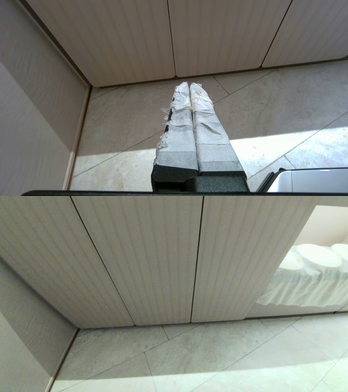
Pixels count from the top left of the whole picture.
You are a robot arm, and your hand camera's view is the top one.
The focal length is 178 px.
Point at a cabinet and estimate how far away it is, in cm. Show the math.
Position in the image: (218, 35)
Edges: (172, 38), (272, 38)
Apparent size = 272 - 172 = 100 px
Real size ~ 42.0 cm
Depth = focal length * real size / apparent size = 178 * 42.0 / 100 = 74.8 cm
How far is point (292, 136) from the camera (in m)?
0.733
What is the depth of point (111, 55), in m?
0.729
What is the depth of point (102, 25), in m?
0.603
